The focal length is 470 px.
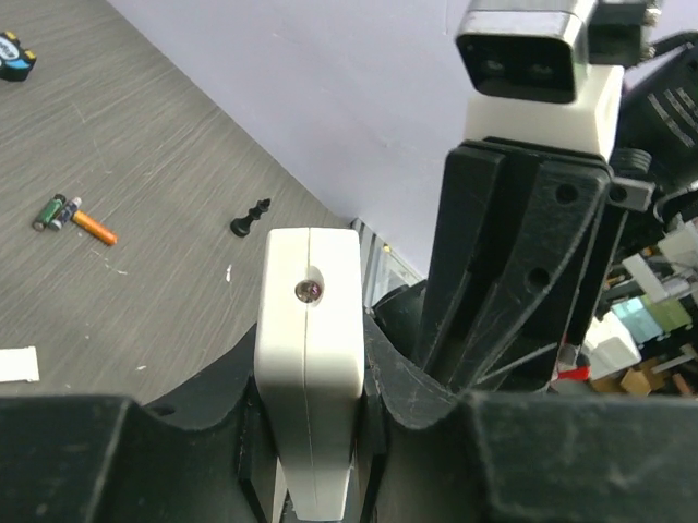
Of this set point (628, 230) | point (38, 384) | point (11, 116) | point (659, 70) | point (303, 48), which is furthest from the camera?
point (303, 48)

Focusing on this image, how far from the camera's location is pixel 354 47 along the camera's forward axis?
0.678m

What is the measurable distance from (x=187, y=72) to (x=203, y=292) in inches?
16.00

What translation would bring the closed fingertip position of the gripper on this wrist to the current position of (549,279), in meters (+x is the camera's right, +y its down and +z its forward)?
(0.086, -0.012, 0.029)

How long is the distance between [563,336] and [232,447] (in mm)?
175

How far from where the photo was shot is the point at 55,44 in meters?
0.529

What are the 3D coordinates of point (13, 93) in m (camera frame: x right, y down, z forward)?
(-0.336, -0.169, 0.449)

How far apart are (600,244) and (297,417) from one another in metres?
0.161

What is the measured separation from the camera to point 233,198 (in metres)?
0.624

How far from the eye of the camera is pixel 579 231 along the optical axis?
0.175 metres

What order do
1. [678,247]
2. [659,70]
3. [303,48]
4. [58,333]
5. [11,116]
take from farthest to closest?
1. [678,247]
2. [303,48]
3. [11,116]
4. [58,333]
5. [659,70]

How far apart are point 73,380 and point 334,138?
535mm

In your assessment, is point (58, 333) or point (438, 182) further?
point (438, 182)

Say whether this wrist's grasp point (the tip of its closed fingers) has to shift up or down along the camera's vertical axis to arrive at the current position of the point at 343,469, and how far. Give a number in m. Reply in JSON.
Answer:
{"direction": "down", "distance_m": 0.031}

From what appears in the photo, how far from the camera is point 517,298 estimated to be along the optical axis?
181 millimetres

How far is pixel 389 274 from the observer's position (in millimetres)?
828

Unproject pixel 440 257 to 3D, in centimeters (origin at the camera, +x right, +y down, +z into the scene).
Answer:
(3.7, -0.2, 19.8)

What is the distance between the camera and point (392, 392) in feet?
0.270

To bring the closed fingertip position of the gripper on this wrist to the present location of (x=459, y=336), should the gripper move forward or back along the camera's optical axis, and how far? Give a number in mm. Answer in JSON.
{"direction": "forward", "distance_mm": 48}

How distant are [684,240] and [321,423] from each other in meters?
1.040

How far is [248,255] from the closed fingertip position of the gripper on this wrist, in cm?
44.7

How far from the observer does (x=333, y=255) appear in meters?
0.094

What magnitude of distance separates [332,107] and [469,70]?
57.2 centimetres

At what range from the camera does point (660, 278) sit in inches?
38.49

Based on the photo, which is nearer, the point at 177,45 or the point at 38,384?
the point at 38,384

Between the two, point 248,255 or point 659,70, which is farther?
point 248,255

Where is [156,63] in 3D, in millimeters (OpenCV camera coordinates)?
(-279, -287, 663)
